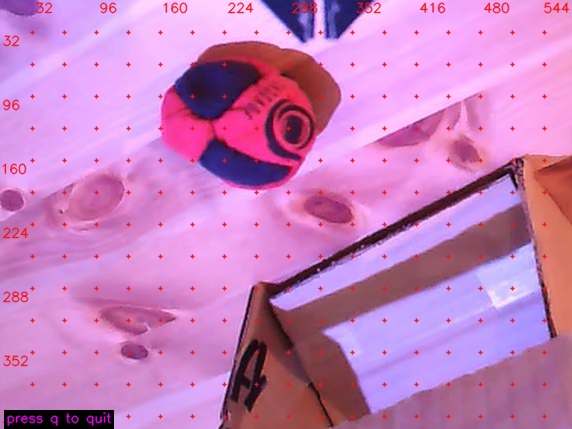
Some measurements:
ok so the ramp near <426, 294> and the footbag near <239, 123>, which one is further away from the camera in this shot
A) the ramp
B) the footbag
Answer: A
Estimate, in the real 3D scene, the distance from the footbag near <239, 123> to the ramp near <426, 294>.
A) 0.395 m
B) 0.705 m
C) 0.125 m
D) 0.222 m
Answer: C
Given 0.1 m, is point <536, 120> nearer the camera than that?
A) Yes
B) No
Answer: B
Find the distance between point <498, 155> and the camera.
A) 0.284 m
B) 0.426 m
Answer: A
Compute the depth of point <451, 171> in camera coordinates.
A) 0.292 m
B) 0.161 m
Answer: A
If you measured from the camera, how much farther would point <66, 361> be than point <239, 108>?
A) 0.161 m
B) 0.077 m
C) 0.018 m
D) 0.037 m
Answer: A
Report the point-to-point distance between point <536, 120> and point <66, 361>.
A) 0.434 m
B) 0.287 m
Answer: B
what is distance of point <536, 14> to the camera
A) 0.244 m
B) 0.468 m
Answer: A
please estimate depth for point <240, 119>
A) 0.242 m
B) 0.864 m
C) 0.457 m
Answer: A
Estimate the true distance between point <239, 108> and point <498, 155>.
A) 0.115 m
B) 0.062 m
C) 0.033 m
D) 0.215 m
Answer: A
